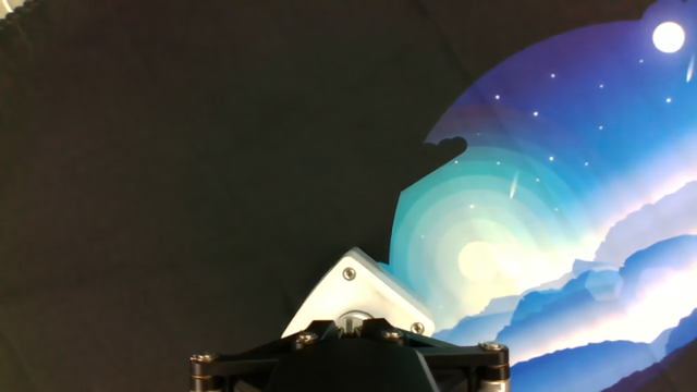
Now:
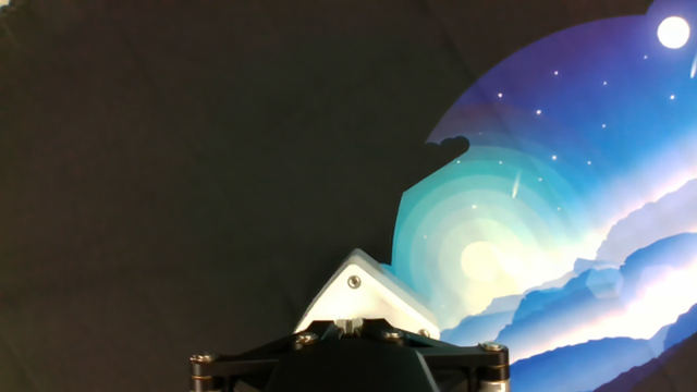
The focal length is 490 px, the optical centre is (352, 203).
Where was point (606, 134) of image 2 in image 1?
[603, 136]
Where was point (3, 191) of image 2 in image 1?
[10, 187]
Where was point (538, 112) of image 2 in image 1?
[535, 114]
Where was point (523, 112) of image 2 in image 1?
[520, 113]
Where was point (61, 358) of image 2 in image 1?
[59, 354]
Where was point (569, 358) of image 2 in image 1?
[568, 361]
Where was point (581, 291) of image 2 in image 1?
[579, 292]
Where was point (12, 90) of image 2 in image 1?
[23, 89]
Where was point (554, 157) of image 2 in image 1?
[552, 158]
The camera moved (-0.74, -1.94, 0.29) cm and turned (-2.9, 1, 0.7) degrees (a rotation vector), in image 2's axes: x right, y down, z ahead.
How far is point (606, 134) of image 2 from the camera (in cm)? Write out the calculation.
Match in image 1: (603, 136)
Lens distortion: small
Corrected for the turn = (603, 136) rotated by (2.9, -1, -0.7) degrees = (593, 108)
Parallax in y = 108 - 134 = -26 px
Pixels from centre = 108 - 203 = -95 px
Depth = (focal length * move down - pixels from centre * move ahead) / parallax = (490 * (-1.94) - (-95) * 0.29) / (-26) = (-950.6 - (-27.55)) / (-26) = -923.05 / (-26) = 35.5 cm
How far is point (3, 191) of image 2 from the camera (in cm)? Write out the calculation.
Match in image 1: (10, 187)
Lens distortion: small
Corrected for the turn = (10, 187) rotated by (2.9, -1, -0.7) degrees = (-4, 166)
Parallax in y = 166 - 191 = -25 px
Pixels from centre = 166 - 203 = -37 px
Depth = (focal length * move down - pixels from centre * move ahead) / parallax = (490 * (-1.94) - (-37) * 0.29) / (-25) = (-950.6 - (-10.73)) / (-25) = -939.87 / (-25) = 37.6 cm
